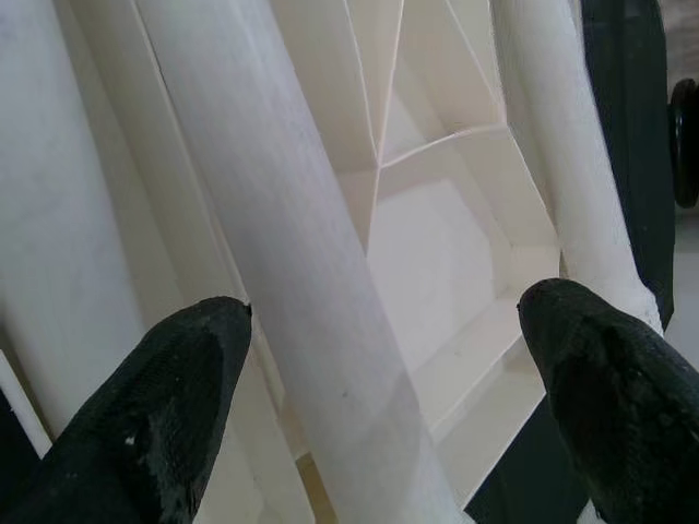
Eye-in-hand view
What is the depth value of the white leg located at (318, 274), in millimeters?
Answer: From the viewpoint of this photo, the white leg located at (318, 274) is 106mm away.
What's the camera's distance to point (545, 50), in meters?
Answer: Along the camera's viewing axis, point (545, 50) is 0.207m out.
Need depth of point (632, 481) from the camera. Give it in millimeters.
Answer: Point (632, 481) sits 64mm from the camera.
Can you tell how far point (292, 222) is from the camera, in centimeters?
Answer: Measured from the camera, point (292, 222) is 10.3cm away.
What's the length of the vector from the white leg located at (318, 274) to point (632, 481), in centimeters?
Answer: The 3D distance between the white leg located at (318, 274) and point (632, 481) comes to 7.0cm.
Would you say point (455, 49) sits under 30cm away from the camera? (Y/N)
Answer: Y
